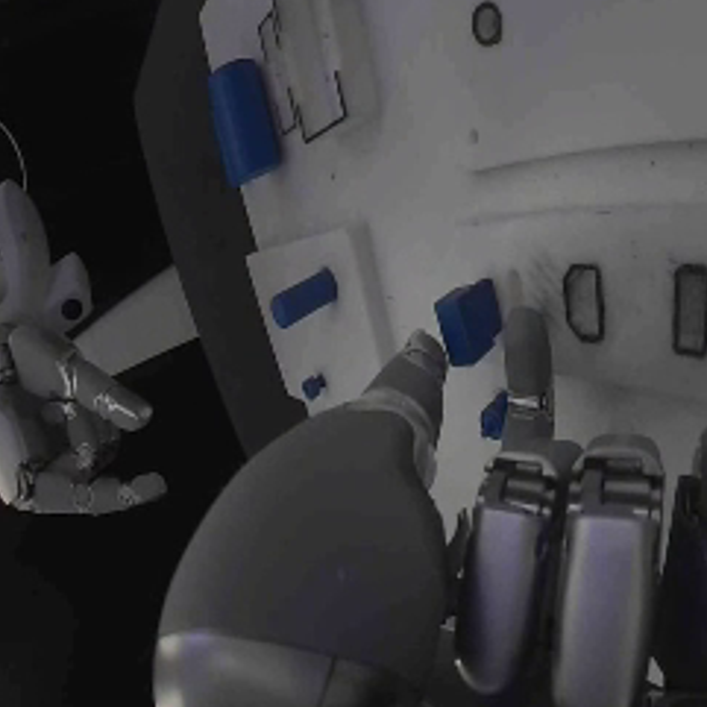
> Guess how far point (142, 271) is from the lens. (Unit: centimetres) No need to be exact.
approx. 149 centimetres
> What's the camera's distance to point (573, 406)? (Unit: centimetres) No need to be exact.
approx. 15 centimetres
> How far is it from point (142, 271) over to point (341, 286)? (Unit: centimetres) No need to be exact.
approx. 153 centimetres
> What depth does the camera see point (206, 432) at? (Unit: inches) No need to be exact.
approx. 69 inches
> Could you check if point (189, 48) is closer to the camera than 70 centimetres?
yes
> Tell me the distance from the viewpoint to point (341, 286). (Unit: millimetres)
approx. 229 millimetres
